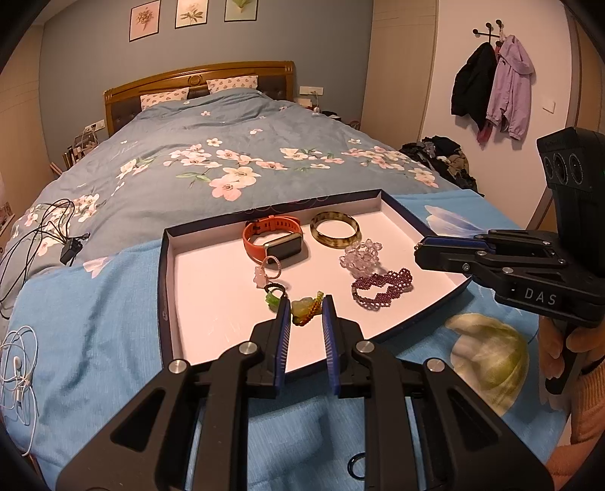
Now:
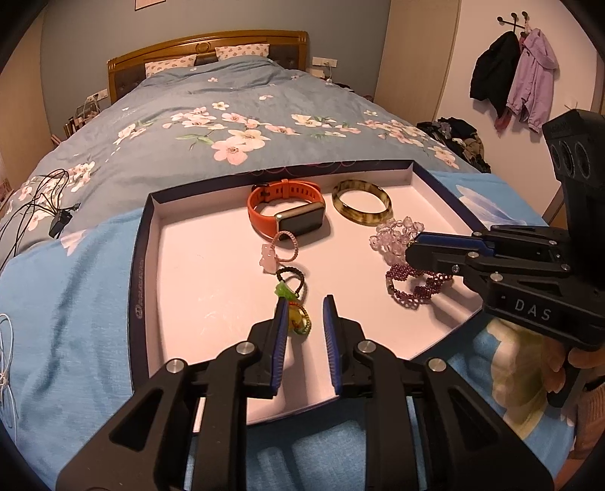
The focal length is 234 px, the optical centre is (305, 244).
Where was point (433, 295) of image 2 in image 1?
[393, 300]
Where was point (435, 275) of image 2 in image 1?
[395, 284]
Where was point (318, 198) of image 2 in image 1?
[298, 229]
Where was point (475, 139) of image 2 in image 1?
[459, 155]
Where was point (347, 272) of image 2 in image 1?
[320, 285]
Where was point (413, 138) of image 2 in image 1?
[394, 163]
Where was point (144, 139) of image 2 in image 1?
[146, 176]
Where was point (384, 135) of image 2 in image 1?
[366, 163]
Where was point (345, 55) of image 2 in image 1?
[331, 82]
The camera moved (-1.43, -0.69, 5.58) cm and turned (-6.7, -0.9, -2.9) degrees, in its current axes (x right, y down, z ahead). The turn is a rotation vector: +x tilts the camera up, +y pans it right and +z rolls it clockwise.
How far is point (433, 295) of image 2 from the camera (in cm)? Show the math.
In image 1: (393, 300)
Lens distortion: too large to triangulate
Depth by eye ≈ 16.3 cm
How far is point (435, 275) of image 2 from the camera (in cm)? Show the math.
In image 1: (395, 284)
Lens distortion: too large to triangulate
Depth by eye ≈ 17.3 cm
